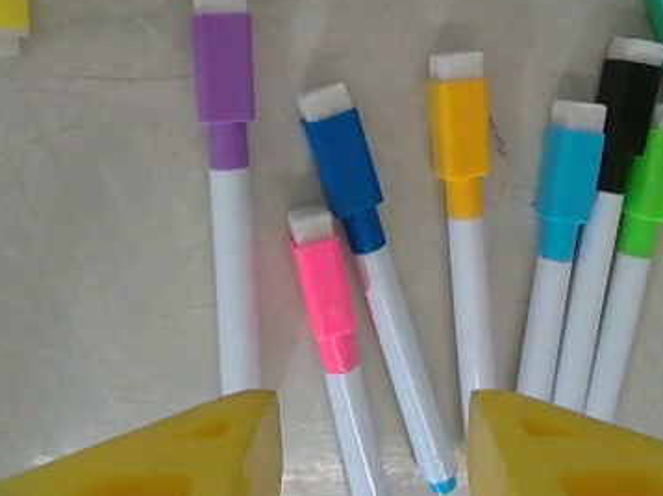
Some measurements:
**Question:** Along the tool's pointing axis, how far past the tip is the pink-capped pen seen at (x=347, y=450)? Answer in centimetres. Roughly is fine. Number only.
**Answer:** 6

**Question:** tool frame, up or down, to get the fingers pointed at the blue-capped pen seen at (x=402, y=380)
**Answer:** down

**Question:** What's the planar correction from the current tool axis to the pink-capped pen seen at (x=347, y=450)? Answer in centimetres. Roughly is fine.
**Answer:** 1 to the left, 8 down

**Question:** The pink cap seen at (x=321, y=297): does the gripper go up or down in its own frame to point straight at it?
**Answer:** down

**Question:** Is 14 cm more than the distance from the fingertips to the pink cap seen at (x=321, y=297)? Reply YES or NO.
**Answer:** YES.

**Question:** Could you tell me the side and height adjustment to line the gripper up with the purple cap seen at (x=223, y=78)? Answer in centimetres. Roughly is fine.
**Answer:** 3 to the left, 2 up

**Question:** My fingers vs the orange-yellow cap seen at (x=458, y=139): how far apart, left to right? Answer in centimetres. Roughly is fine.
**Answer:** 2 to the right

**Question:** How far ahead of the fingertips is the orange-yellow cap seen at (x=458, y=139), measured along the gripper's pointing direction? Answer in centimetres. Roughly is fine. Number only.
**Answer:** 9

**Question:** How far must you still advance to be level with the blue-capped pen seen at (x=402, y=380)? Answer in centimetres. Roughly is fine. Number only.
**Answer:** 7

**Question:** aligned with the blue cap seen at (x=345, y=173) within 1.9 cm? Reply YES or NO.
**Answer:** YES.

